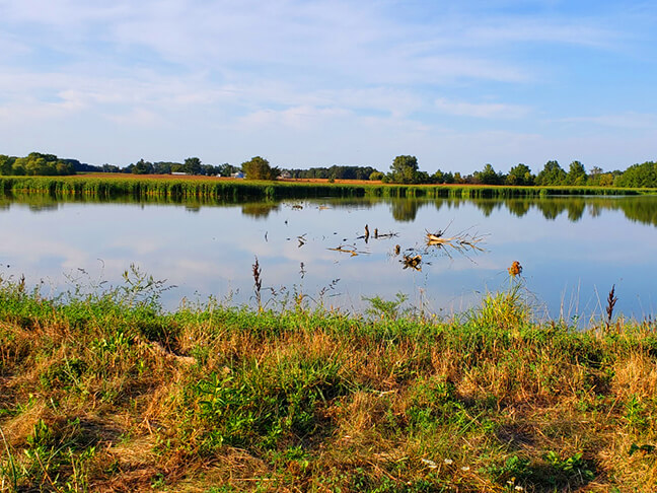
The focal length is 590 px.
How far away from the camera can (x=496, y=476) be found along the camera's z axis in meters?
3.04

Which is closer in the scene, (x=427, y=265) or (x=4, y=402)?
(x=4, y=402)

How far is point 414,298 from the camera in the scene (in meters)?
10.8

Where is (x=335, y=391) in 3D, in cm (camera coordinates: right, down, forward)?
(5, 105, 428)

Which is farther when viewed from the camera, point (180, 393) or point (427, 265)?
point (427, 265)

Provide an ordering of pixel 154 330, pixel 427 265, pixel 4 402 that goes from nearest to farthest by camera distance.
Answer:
1. pixel 4 402
2. pixel 154 330
3. pixel 427 265

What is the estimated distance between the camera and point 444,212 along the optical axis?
40070 mm

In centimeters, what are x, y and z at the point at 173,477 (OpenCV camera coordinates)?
(-83, 125, 330)

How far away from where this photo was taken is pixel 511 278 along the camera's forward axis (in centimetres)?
1271

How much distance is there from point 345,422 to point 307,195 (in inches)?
2397

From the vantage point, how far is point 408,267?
582 inches

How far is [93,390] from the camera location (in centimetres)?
443

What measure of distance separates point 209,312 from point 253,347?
4.54ft

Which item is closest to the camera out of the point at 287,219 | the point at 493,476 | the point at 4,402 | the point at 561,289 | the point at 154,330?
the point at 493,476

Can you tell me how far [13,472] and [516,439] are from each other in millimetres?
2824

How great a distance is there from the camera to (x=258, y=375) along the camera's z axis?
4.16 meters

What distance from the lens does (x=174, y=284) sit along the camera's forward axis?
12245 millimetres

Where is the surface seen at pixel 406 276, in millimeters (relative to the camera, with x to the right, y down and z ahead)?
(1811, 695, 13515)

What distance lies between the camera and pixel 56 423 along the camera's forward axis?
12.6 ft

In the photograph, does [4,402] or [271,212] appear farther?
[271,212]

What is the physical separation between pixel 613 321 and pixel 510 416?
227 inches

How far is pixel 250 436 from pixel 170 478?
51 centimetres

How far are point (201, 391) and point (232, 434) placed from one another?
0.46 metres
